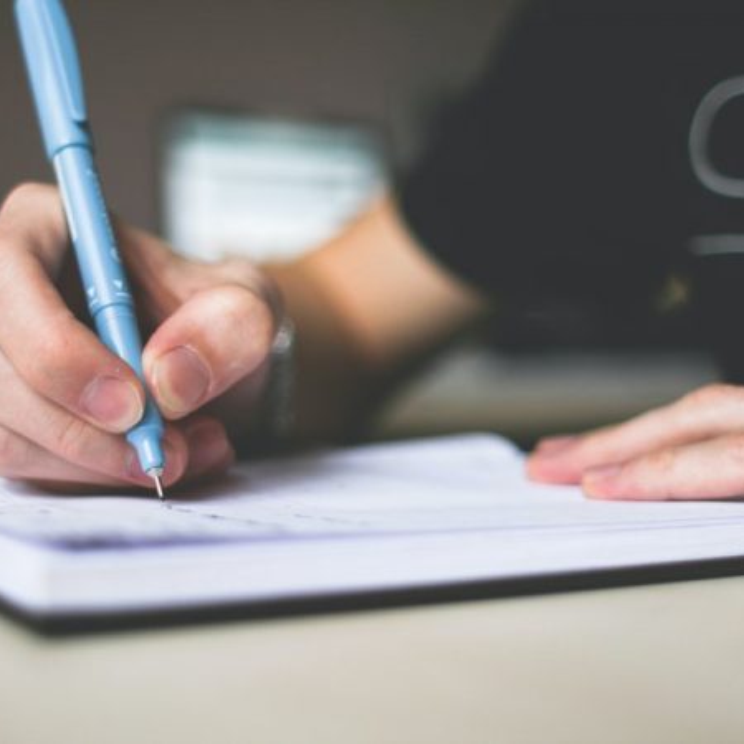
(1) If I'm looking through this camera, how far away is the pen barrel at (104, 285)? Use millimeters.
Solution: ~378 millimeters.
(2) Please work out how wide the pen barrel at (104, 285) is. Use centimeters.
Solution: ~1.1 centimeters.
